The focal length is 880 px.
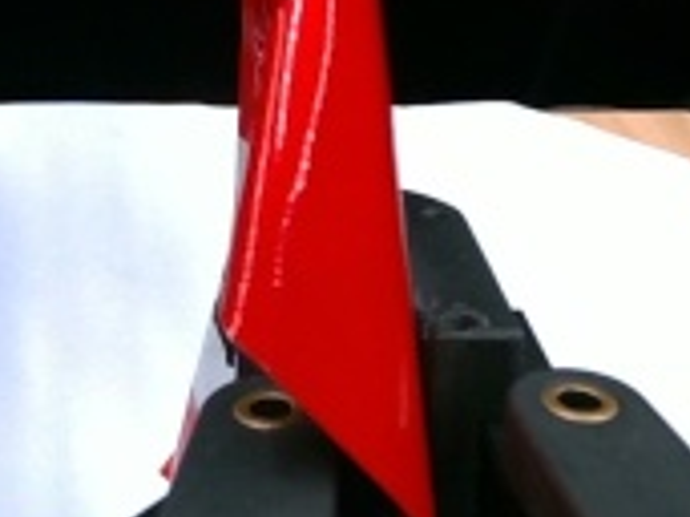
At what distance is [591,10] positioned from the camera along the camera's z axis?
143.9 centimetres

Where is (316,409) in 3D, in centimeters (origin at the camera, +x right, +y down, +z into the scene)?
(-0.2, 1.1, 6.8)

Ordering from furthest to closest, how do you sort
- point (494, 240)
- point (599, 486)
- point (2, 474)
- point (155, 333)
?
point (494, 240) → point (155, 333) → point (2, 474) → point (599, 486)

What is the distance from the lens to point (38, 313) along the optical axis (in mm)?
400

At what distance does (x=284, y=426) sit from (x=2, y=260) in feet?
1.264

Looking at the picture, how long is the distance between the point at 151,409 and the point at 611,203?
1.025 ft

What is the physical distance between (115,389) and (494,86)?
1243 mm

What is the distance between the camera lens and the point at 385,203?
77 mm

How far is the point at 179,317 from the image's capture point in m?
0.413

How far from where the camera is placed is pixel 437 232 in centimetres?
10.4

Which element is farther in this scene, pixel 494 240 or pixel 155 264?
pixel 494 240

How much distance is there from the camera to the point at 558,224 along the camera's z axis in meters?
0.519

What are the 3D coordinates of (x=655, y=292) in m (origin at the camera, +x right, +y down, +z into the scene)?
(0.168, 0.018, 0.490)

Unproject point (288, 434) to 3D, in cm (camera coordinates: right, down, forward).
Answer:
(-0.5, 1.4, 7.0)

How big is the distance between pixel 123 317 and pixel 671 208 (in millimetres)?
342

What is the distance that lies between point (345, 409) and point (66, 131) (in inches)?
18.39

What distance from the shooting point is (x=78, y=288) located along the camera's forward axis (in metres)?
0.414

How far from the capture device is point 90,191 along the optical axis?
1.525ft

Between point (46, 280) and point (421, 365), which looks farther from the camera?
point (46, 280)

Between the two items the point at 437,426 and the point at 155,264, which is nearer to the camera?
the point at 437,426

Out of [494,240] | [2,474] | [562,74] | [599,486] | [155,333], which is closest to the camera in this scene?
[599,486]

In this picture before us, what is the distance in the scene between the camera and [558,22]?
144.7 cm

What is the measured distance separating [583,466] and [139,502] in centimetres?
30.6
